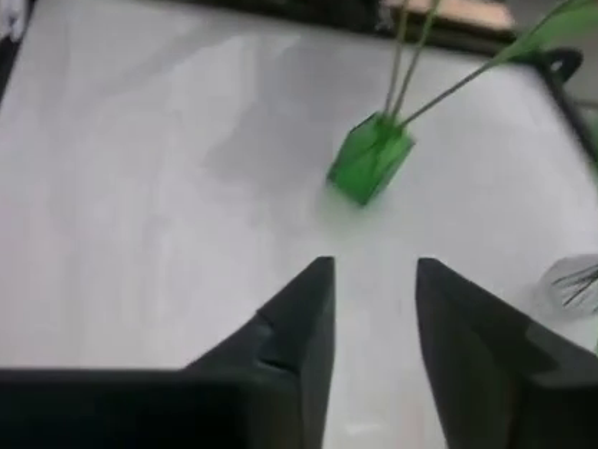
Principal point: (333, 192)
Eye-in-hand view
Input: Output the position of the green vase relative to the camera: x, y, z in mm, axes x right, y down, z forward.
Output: 40, -43, 445
